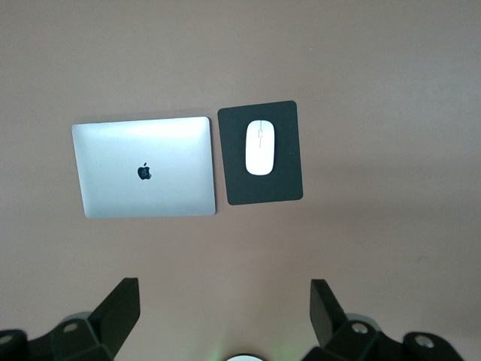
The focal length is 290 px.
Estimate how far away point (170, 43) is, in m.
0.59
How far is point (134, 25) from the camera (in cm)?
59.0
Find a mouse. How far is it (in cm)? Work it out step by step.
Location: (259, 135)
Endpoints: (260, 120), (260, 175)
Size in the image = 175 - 120 = 55 px
Real size: about 11.2 cm
Distance = focal length * real size / size in the image = 290 * 11.2 / 55 = 59.1 cm
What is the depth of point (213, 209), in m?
0.64
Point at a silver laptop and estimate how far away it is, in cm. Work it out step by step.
Location: (143, 168)
Endpoints: (79, 173), (212, 165)
Size in the image = sqrt((212 - 79)^2 + (173 - 165)^2) = 133 px
Real size: about 30.1 cm
Distance = focal length * real size / size in the image = 290 * 30.1 / 133 = 65.6 cm
